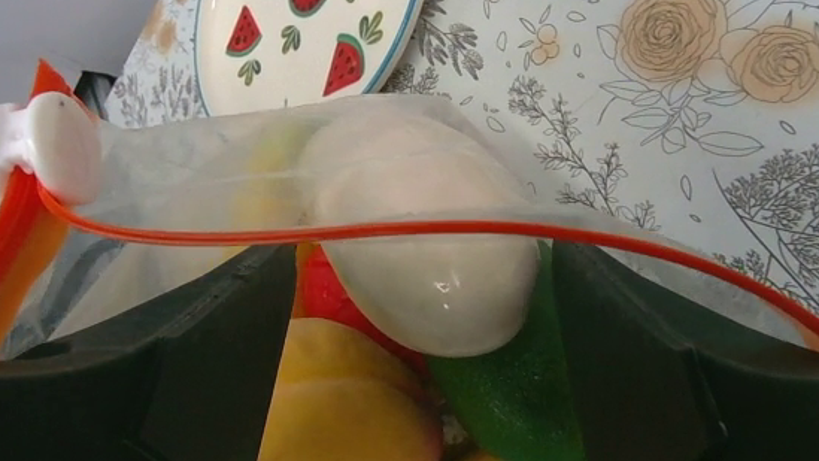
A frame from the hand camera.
- the green lime near (509, 394) camera distance: 17 cm.
- left or right the green lime near (509, 394): Right.
